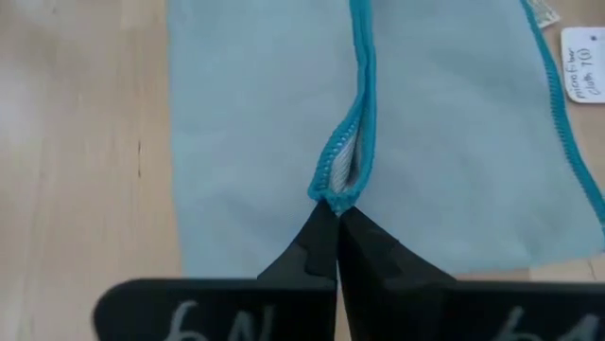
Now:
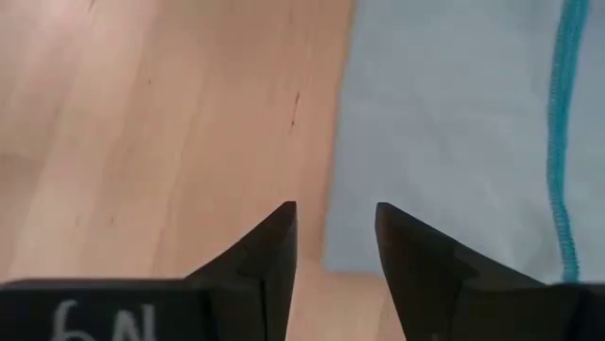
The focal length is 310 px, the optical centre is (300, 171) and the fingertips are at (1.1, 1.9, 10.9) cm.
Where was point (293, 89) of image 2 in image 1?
[133, 139]
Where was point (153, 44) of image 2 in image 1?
out of view
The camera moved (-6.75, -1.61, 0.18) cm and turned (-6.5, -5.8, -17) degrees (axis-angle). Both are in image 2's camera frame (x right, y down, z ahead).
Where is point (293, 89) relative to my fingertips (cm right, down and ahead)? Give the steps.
In image 1: (133, 139)
Lens distortion: small
Corrected for the turn = (133, 139) rotated by (6.5, 5.8, 17) degrees = (188, 63)
Shift in x = 188 - 293 = -105 px
Pixels from centre = 188 - 300 = -112 px
Depth = (focal length * move right - pixels from centre * move ahead) / shift = (310 * (-6.75) - (-112) * 0.18) / (-105) = (-2092.5 - (-20.16)) / (-105) = -2072.34 / (-105) = 19.7 cm
Right of the camera = (x - centre x) * depth / focal length = (293 - 300) * 19.7 / 310 = -0.4 cm
Down from the camera = (y - centre y) * depth / focal length = (89 - 171) * 19.7 / 310 = -5.2 cm
Offset = (right, down, depth) - fingertips = (-0.4, -5.2, 19.7) - (1.1, 1.9, 10.9) = (-1.5, -7.1, 8.8) cm
Would closing now pinch that exact spot? no
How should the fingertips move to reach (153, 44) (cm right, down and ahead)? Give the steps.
In image 1: out of view, so can't triangulate
Depth by eye ≈ 20.7 cm
Right of the camera = (x - centre x) * depth / focal length = (153 - 300) * 20.7 / 310 = -9.8 cm
Down from the camera = (y - centre y) * depth / focal length = (44 - 171) * 20.7 / 310 = -8.5 cm
Offset = (right, down, depth) - fingertips = (-9.8, -8.5, 20.7) - (1.1, 1.9, 10.9) = (-10.9, -10.4, 9.8) cm
Would closing now pinch that exact spot? no
